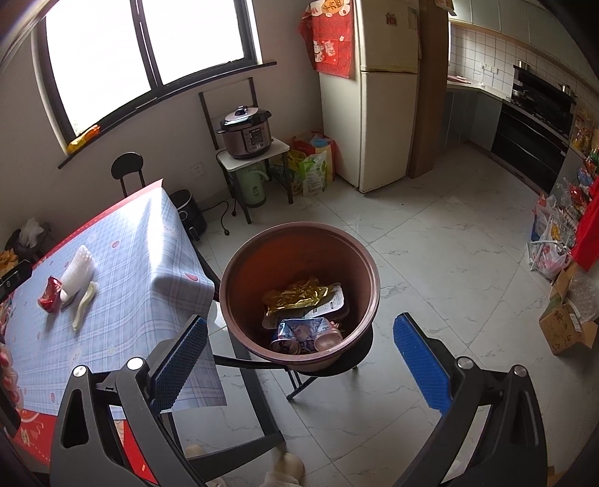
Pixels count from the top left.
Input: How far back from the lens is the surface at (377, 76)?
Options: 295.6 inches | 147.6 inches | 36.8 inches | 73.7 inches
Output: 36.8 inches
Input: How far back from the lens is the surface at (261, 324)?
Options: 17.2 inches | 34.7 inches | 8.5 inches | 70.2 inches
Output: 17.2 inches
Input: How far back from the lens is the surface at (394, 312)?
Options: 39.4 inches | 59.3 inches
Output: 39.4 inches
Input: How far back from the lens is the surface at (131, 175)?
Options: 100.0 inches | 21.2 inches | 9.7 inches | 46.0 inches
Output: 46.0 inches
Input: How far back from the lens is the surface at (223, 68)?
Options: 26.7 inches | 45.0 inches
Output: 45.0 inches
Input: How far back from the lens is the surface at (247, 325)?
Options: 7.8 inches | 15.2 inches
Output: 15.2 inches
